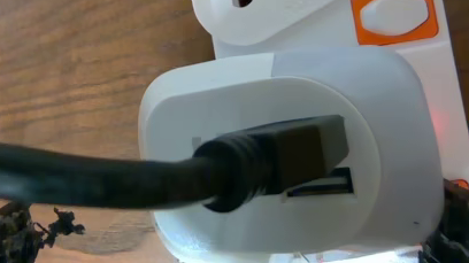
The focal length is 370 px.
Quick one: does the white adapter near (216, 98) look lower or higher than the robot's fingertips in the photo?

higher

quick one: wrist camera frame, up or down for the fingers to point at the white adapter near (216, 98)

up

